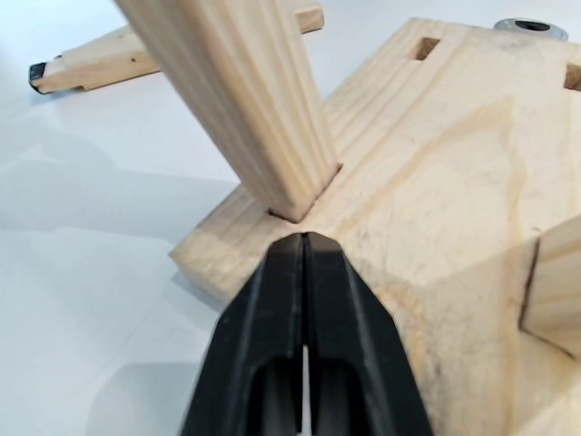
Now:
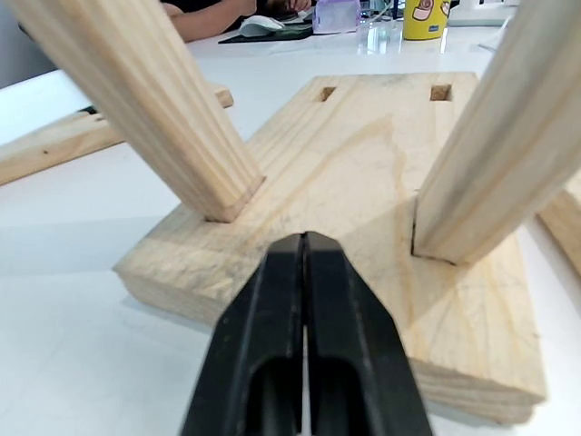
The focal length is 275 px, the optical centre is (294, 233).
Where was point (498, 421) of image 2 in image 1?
out of view
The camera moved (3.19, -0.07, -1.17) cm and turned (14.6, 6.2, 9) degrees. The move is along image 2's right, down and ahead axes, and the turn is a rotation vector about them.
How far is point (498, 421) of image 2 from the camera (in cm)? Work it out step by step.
Match in image 1: out of view, so can't triangulate
Depth by eye ~ 7.9 cm
